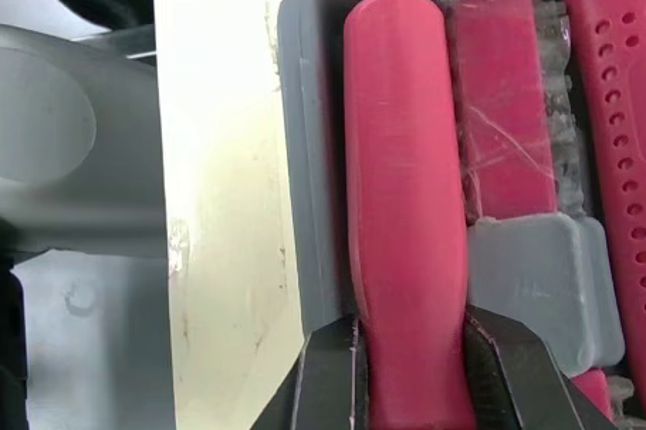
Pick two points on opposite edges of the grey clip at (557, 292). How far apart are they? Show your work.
Real size ≈ 2.5 cm
Edge pixels: (478, 306), (613, 283)
Apparent size = √((613 − 478)² + (306 − 283)²) = 137 px
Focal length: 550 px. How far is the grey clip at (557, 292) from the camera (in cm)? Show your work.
Distance from the camera = focal length × real size / apparent size = 550 × 2.5 / 137 = 10.0 cm
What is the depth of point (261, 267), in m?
0.127
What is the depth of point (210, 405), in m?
0.127
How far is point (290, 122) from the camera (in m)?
0.106
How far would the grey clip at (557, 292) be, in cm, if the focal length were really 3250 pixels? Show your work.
Distance from the camera = focal length × real size / apparent size = 3250 × 2.5 / 137 = 59.3 cm
